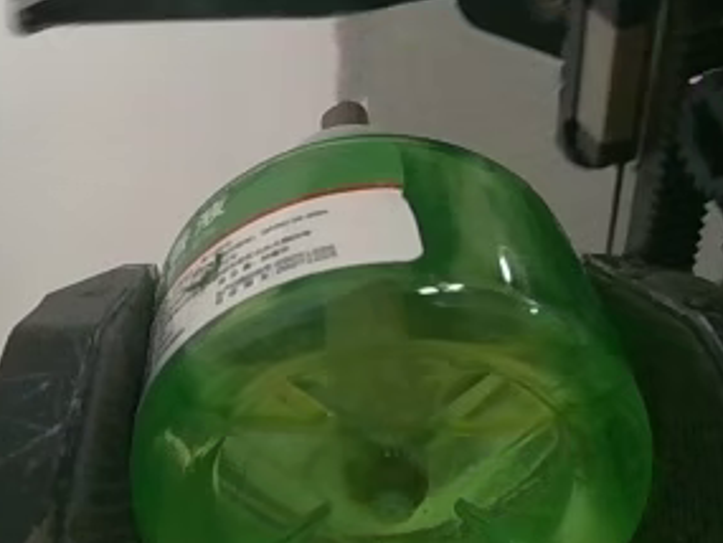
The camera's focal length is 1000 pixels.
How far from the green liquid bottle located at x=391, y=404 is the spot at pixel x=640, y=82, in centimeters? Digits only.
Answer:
5.7
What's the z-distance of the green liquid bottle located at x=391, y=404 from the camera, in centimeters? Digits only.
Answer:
7.8
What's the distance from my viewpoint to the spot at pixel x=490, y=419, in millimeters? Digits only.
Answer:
79
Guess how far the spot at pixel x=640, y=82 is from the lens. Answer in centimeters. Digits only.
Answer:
11.5
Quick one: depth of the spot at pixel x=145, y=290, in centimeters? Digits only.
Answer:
9.1
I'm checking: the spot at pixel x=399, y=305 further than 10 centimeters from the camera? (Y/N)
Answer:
N
